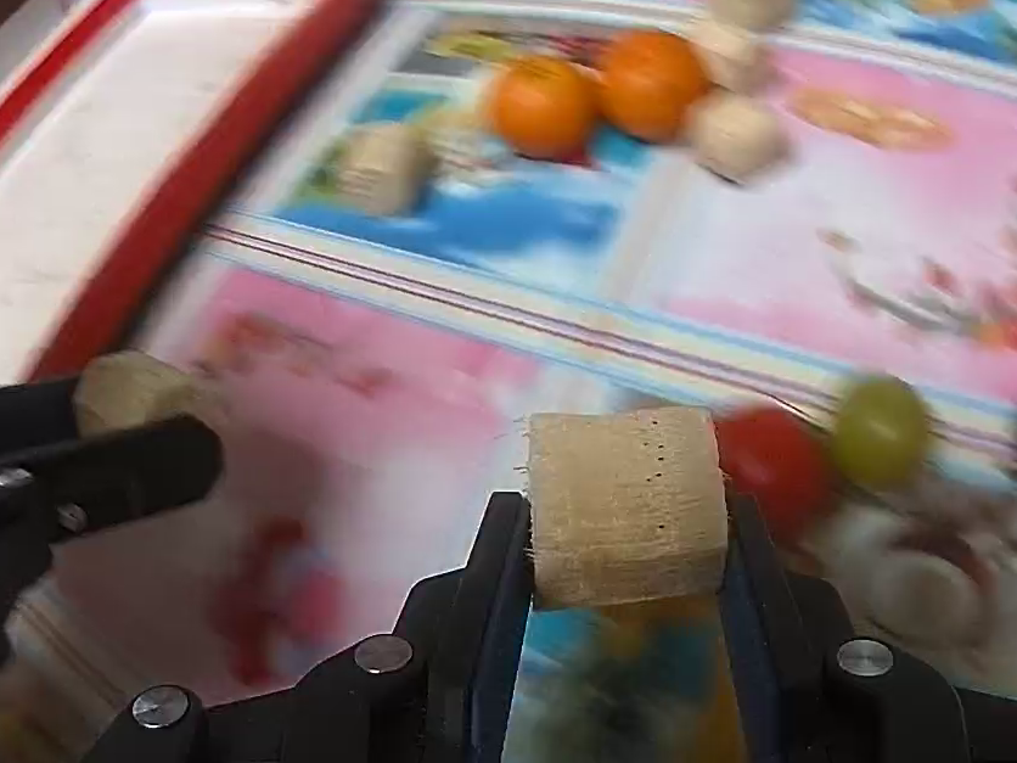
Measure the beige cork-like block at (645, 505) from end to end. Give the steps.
Physical size: about 2.8 cm
Edges: (532, 511), (725, 501)
Size in the image = sqrt((725 - 532)^2 + (511 - 501)^2) = 193 px
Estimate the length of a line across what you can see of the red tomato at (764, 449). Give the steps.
Physical size: about 2.9 cm
Edges: (731, 411), (819, 514)
Size in the image = sqrt((819 - 731)^2 + (514 - 411)^2) = 135 px
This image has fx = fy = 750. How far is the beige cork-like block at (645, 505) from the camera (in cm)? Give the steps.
Distance = focal length * physical size / size in the image = 750 * 2.8 / 193 = 10.9 cm
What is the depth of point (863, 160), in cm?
22.2
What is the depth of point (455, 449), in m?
0.182
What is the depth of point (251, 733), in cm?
6.5
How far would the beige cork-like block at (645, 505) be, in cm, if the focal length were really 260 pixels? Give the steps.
Distance = focal length * physical size / size in the image = 260 * 2.8 / 193 = 3.8 cm
